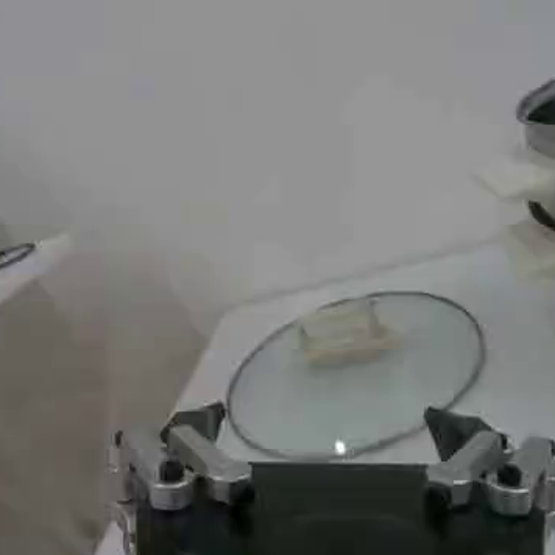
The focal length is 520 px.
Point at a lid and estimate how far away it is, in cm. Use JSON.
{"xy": [337, 385], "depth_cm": 54.9}
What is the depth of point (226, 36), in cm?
66.1
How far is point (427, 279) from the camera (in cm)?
68.8
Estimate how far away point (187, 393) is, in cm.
64.5
